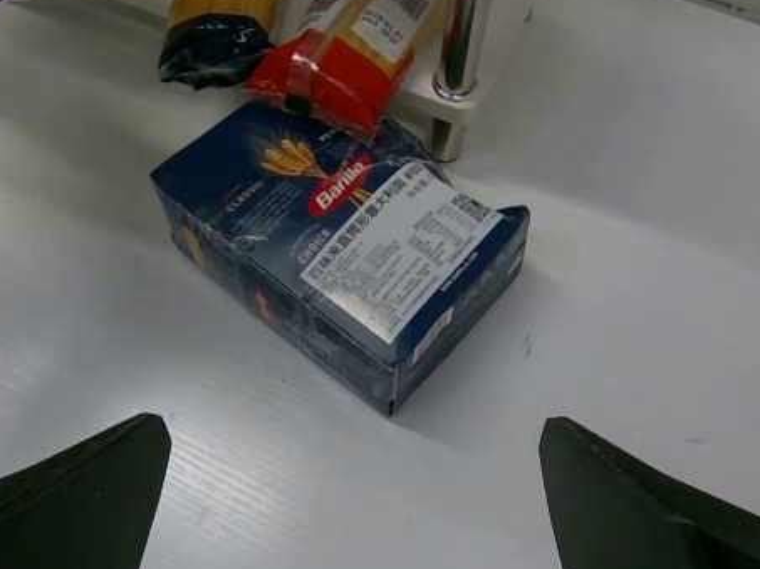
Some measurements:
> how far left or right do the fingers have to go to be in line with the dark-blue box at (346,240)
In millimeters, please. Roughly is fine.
13 mm to the left
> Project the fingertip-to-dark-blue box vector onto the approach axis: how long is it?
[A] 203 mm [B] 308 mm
A
